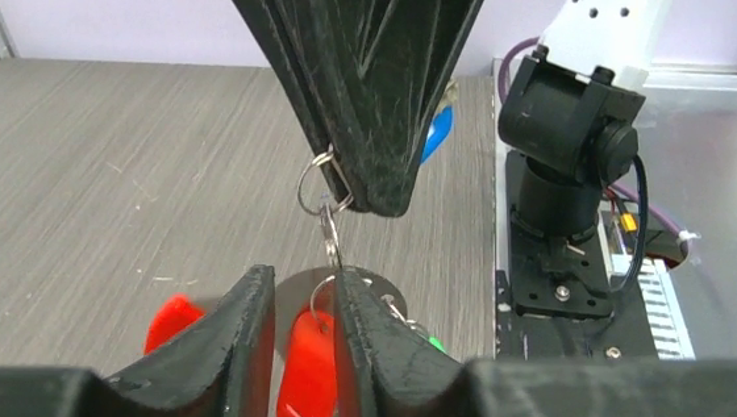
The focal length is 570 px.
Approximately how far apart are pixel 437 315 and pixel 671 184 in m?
0.272

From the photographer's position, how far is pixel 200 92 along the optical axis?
0.697 metres

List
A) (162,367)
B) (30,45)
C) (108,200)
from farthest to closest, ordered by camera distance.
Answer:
(30,45) > (108,200) > (162,367)

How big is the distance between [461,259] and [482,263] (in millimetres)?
17

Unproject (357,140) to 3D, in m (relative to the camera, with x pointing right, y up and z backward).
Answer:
(-0.003, 0.017, -0.138)

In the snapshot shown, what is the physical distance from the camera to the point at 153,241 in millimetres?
493

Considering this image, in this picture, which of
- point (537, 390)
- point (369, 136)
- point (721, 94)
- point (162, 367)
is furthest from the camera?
point (721, 94)

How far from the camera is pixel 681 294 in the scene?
1.460 ft

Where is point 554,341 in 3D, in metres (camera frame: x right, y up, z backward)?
(0.129, -0.093, -0.413)

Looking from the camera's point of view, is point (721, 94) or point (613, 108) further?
point (721, 94)

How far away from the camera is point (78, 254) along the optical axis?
1.574ft

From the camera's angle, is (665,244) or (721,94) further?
(721,94)

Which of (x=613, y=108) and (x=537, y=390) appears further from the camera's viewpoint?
(x=613, y=108)

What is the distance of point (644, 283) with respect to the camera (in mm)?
452

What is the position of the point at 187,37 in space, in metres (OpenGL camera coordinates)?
(-0.250, 0.236, -0.761)

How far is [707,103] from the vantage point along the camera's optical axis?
65.5cm

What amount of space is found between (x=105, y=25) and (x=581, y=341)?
0.721m

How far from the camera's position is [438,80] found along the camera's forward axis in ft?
0.496

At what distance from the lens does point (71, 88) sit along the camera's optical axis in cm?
71.6

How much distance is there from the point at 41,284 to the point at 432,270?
1.071 feet

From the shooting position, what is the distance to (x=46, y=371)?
0.033 metres

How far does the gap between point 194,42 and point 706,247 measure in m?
0.640

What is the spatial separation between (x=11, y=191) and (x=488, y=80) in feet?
1.817
